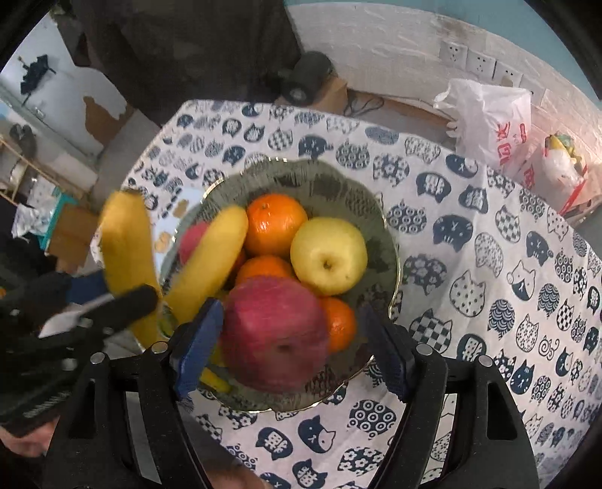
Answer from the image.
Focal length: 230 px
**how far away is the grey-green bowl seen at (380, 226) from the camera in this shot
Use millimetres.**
about 174 mm

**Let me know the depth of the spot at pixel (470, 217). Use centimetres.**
about 16.7 cm

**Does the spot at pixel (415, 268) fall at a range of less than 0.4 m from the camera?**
yes

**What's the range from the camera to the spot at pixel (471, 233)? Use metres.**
about 0.162 m

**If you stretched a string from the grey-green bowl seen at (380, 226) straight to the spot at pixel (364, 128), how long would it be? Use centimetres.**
about 14.6 cm

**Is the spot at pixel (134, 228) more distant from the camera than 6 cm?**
yes

